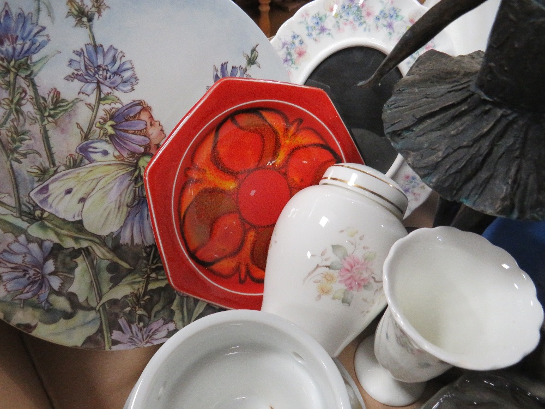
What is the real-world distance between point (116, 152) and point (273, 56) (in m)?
0.19

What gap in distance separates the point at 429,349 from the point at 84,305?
29 cm

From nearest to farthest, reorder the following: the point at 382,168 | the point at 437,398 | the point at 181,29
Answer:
1. the point at 437,398
2. the point at 181,29
3. the point at 382,168

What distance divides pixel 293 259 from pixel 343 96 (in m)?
0.23

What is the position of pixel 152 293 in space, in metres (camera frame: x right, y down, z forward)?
(-0.12, 0.09, 0.37)

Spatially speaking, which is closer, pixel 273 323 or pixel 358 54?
pixel 273 323

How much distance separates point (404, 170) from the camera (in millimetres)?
427

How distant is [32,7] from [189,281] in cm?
26

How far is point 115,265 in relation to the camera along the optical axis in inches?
14.0

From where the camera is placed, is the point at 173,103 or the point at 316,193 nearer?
the point at 316,193

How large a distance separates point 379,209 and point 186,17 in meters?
0.25

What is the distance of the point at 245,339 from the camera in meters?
0.28

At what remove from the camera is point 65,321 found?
0.33m

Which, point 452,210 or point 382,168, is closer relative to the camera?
point 452,210

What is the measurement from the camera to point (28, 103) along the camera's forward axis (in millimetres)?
311

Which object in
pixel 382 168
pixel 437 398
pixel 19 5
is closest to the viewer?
pixel 437 398

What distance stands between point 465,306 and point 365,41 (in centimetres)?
32

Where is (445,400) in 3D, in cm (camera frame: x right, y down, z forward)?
(11, 12, 24)

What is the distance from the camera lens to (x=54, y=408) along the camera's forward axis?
1.12 feet

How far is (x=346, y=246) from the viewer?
0.29 m

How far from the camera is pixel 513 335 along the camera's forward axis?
219mm

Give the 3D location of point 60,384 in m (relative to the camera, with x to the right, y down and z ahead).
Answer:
(-0.21, 0.17, 0.37)

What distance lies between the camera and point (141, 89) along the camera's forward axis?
1.16 ft
